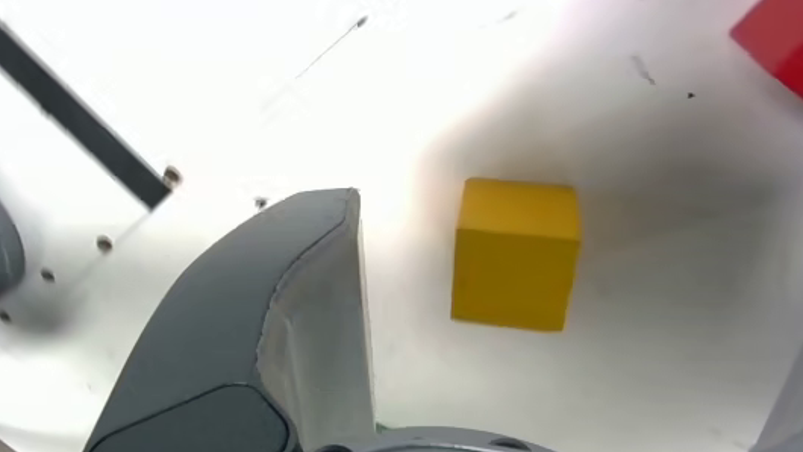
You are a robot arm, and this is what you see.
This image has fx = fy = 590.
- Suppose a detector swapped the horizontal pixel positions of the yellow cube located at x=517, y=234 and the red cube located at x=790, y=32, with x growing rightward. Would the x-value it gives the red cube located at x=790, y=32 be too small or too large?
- too small
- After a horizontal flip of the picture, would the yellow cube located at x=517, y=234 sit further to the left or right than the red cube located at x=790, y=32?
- right
